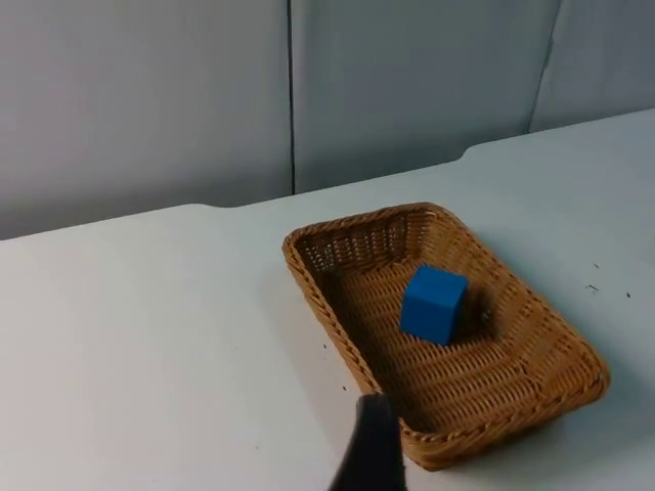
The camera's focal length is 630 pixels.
### If an opening were sized for the cube near x=433, y=304 but the basket near x=532, y=384 needed to pass through, would it be too narrow or too wide?
a. too wide
b. too narrow
b. too narrow

### Which side of the image is free of the cube near x=433, y=304, right or left?
a. left
b. right
a. left

